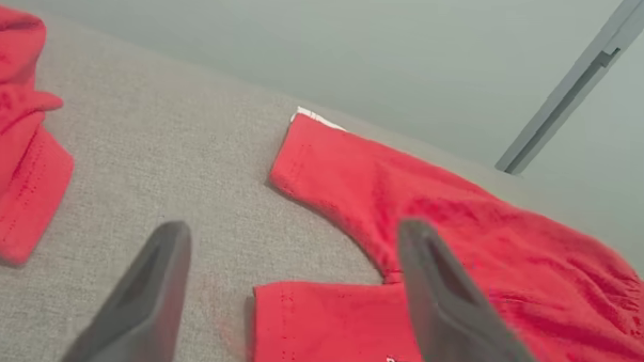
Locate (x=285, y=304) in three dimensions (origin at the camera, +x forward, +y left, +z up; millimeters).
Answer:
(239, 17, -56)

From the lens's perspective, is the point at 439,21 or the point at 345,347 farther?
the point at 439,21

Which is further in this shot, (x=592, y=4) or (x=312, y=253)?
(x=592, y=4)

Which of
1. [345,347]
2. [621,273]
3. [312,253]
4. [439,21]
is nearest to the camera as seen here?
[345,347]

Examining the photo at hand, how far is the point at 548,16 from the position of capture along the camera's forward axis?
770 millimetres

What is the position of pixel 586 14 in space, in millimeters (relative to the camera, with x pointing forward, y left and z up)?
(780, -386, 244)

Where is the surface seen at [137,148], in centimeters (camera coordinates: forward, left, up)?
(29.5, 10.6, 1.8)

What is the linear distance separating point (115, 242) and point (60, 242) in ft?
0.08

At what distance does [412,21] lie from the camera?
2.418 ft

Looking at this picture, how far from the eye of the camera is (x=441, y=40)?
0.76m

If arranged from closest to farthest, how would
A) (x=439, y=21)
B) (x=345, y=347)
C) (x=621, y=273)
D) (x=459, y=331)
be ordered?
(x=459, y=331), (x=345, y=347), (x=621, y=273), (x=439, y=21)

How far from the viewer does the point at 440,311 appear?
82 mm

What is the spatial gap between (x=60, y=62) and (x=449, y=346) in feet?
1.11

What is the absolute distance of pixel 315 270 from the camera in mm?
284

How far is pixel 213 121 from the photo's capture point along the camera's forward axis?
362mm

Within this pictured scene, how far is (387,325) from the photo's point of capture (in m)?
0.27

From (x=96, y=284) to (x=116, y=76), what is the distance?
18.7 cm

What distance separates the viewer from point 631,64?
852 mm

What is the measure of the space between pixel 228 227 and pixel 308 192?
6.3cm

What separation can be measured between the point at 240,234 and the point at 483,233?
0.604 ft

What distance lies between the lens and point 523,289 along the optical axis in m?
0.33

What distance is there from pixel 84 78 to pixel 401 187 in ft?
0.72
